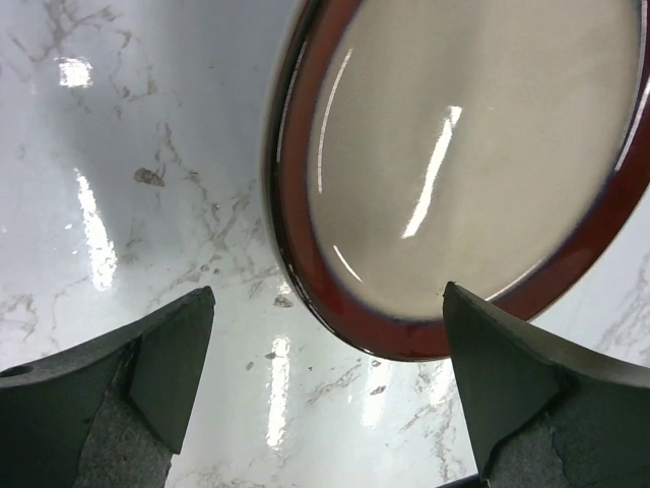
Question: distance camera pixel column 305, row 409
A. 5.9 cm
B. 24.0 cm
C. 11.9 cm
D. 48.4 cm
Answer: B. 24.0 cm

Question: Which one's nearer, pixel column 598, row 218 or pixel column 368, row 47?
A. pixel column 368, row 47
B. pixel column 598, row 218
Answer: A. pixel column 368, row 47

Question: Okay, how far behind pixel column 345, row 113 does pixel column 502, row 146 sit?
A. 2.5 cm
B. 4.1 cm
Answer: B. 4.1 cm

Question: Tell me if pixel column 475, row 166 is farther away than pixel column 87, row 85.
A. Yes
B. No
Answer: A. Yes

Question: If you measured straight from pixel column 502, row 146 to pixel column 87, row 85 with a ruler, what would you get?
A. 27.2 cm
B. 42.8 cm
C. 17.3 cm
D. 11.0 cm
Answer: C. 17.3 cm

